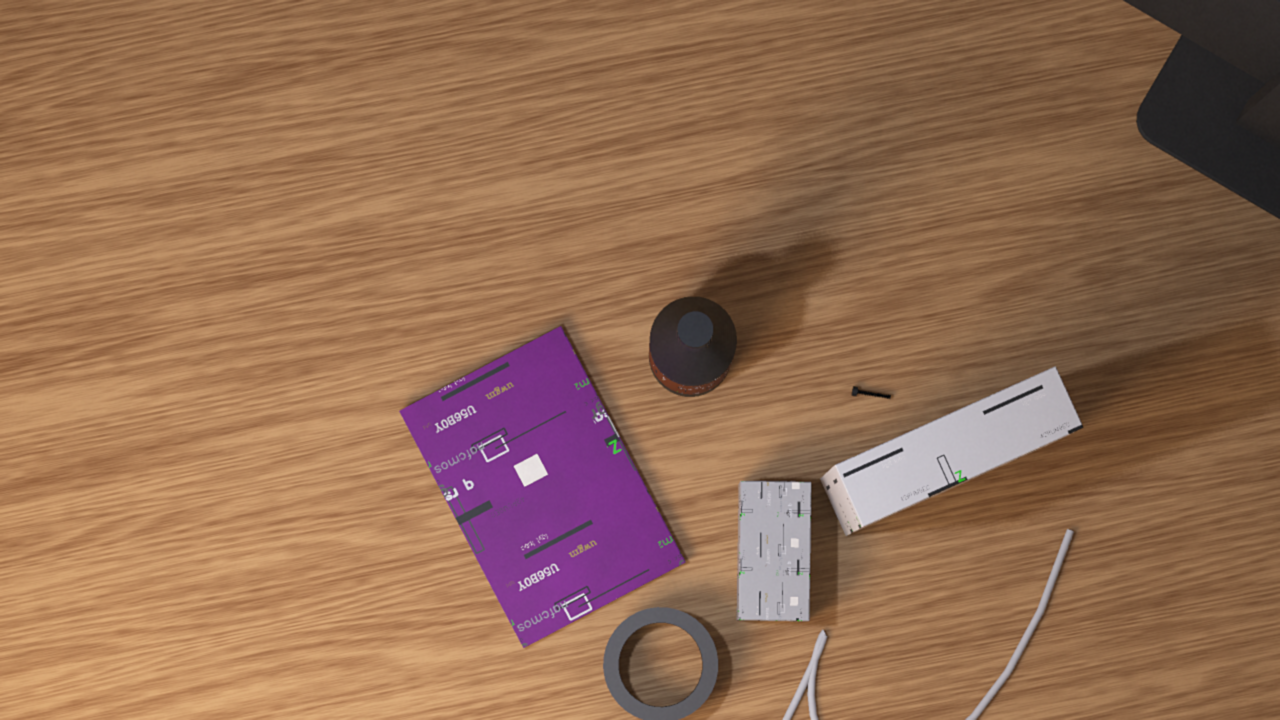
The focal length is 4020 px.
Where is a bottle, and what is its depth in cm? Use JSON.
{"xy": [692, 346], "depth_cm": 336.7}
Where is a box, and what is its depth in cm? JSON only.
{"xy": [951, 451], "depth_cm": 339.2}
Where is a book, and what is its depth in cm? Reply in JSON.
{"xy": [542, 487], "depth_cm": 364.2}
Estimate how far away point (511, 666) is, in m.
3.65
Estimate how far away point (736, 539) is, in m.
3.66
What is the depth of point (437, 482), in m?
3.64
